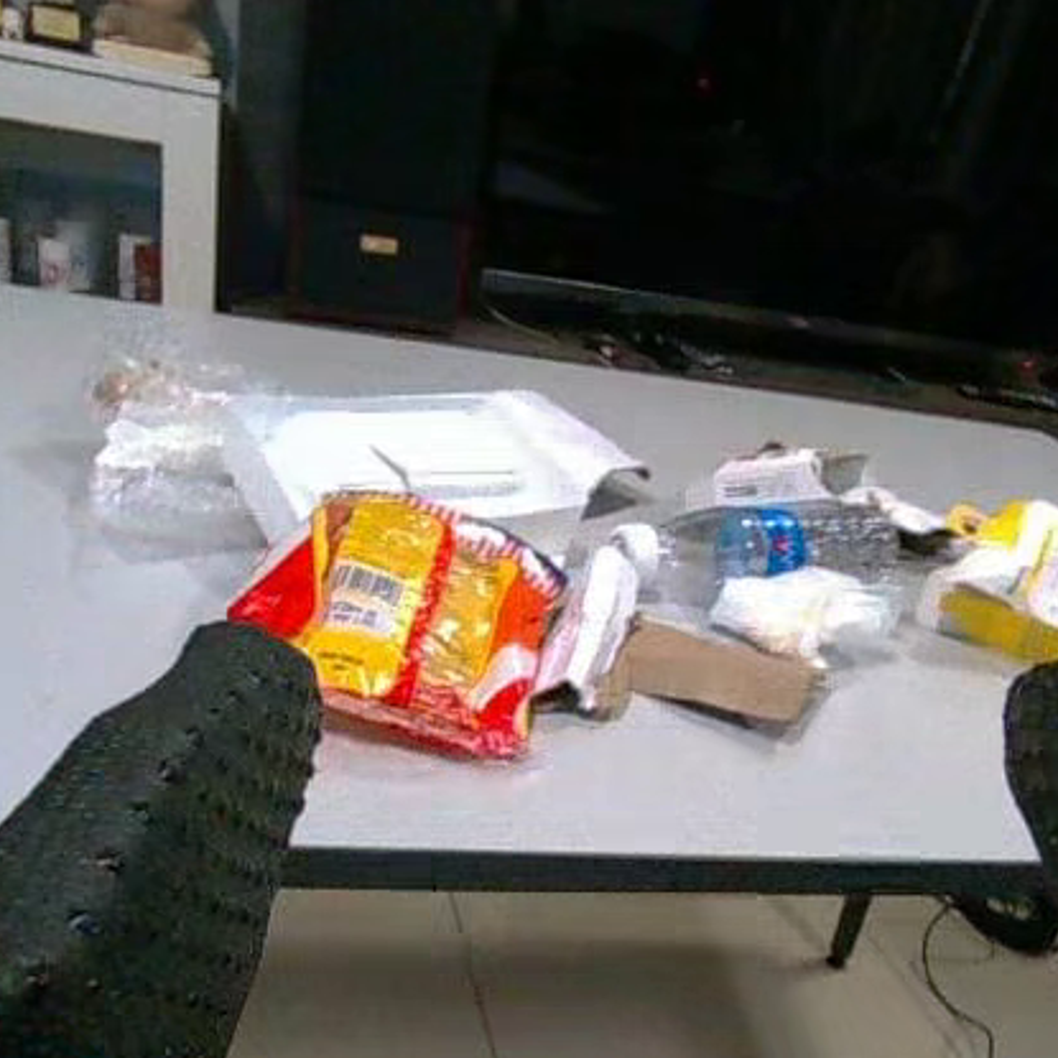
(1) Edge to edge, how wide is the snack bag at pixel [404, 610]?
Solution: about 10.7 cm
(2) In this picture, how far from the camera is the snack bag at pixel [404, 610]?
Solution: about 36.9 cm
